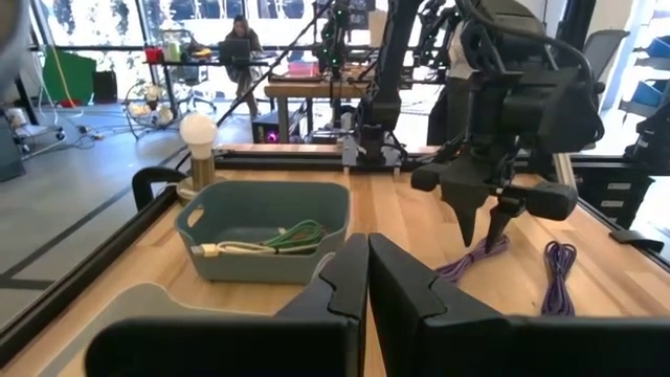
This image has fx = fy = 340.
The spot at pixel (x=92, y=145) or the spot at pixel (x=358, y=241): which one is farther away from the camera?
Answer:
the spot at pixel (x=92, y=145)
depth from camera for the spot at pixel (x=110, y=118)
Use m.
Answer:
4.27 m
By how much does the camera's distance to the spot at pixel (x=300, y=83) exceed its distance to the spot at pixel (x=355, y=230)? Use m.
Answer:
1.43 m
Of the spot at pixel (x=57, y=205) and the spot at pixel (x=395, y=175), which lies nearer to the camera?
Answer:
the spot at pixel (x=395, y=175)
